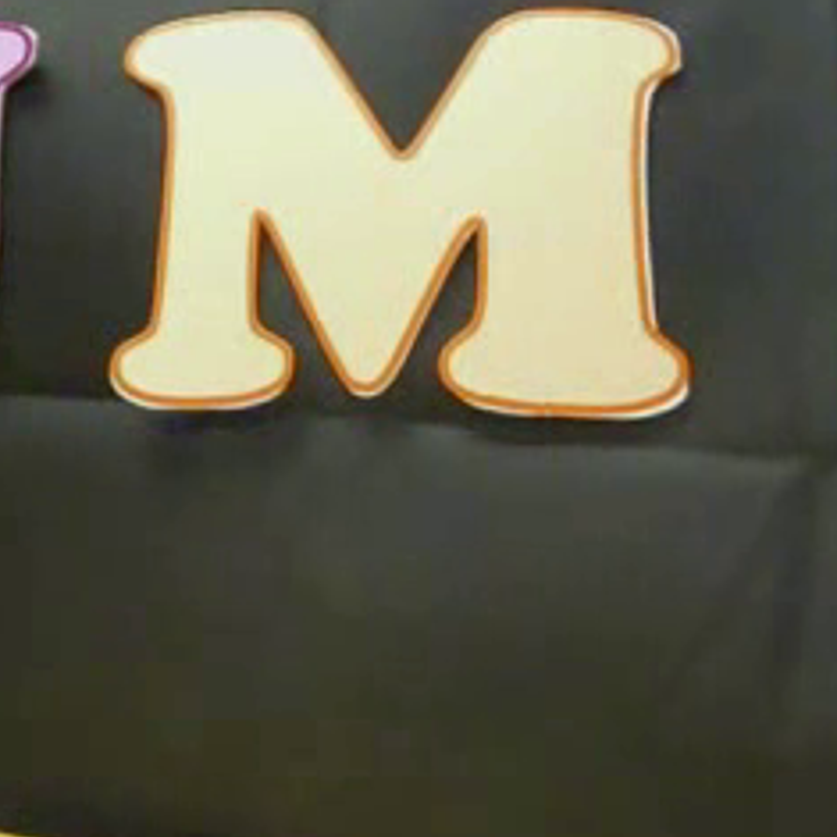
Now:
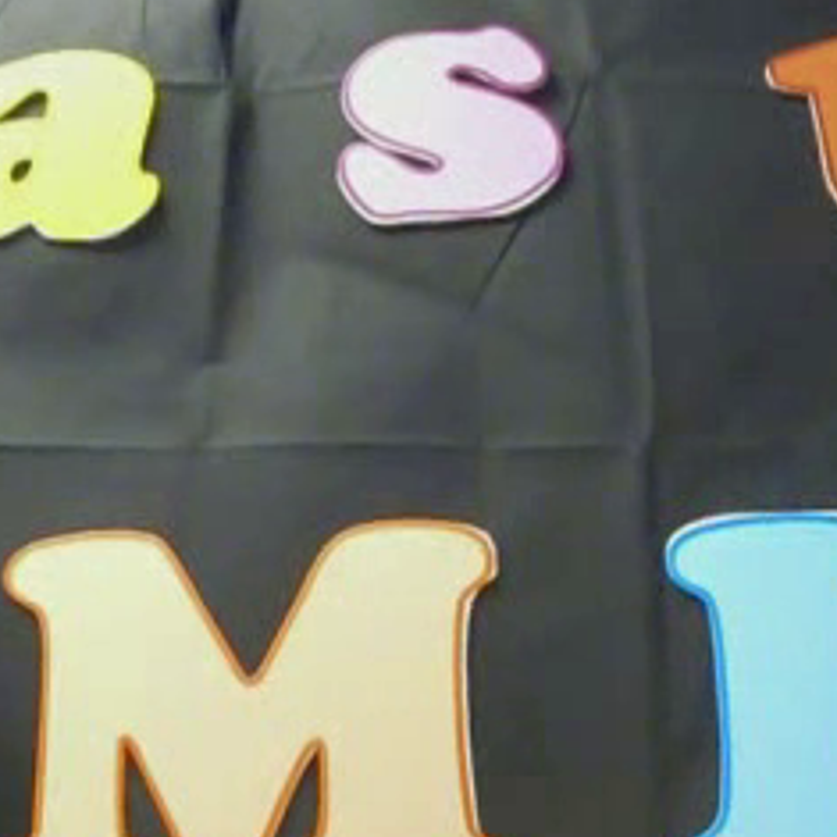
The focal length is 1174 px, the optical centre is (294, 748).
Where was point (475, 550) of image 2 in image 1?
[655, 42]
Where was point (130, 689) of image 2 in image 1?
[265, 164]
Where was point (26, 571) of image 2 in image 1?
[149, 52]
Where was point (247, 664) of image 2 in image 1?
[398, 139]
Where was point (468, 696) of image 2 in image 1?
[646, 185]
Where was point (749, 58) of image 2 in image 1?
out of view
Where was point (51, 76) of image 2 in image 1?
out of view
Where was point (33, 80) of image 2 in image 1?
out of view
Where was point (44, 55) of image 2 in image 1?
out of view
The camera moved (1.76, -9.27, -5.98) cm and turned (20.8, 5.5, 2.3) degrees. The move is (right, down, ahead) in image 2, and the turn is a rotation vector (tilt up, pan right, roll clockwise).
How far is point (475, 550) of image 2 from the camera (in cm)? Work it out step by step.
Same point in image 1: (655, 42)
Lens distortion: too large to triangulate
Estimated depth ≈ 74.3 cm
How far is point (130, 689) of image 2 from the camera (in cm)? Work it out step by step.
Same point in image 1: (265, 164)
Lens distortion: too large to triangulate
Estimated depth ≈ 75.9 cm
